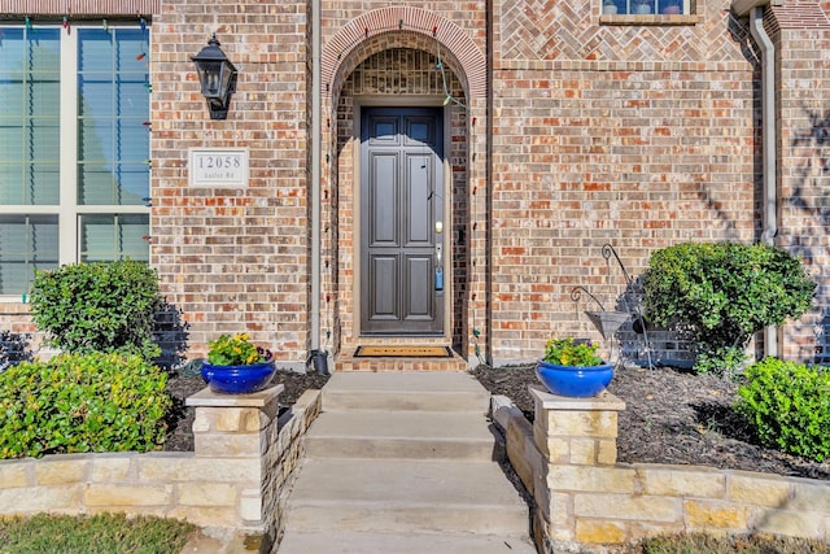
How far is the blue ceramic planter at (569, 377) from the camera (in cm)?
250.2
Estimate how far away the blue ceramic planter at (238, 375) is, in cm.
255.5
